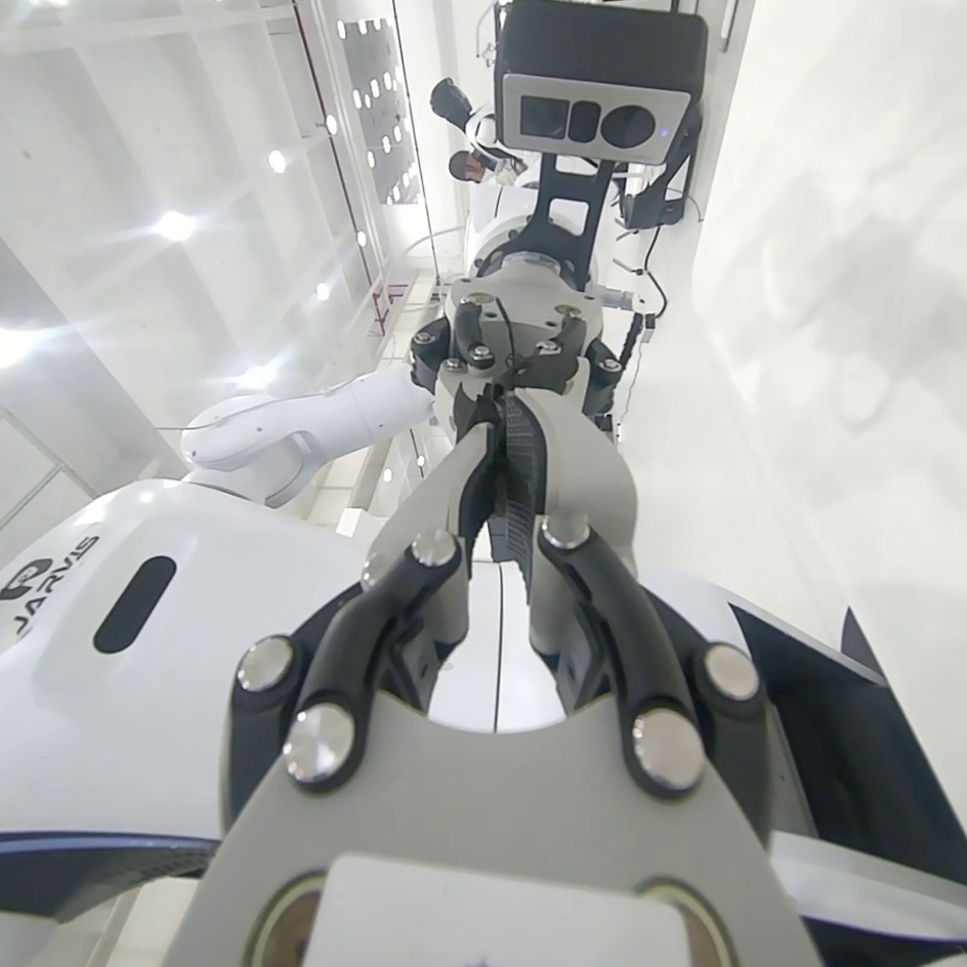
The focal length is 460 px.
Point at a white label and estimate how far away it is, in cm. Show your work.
Location: (397, 927)
Endpoints: (314, 925), (683, 925)
Size in the image = 683 - 314 = 369 px
Physical size ≈ 3.7 cm
Depth = focal length × physical size / size in the image = 460 × 3.7 / 369 = 4.6 cm
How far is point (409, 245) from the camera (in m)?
6.75
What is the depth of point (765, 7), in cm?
39.1
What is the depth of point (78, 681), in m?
0.30
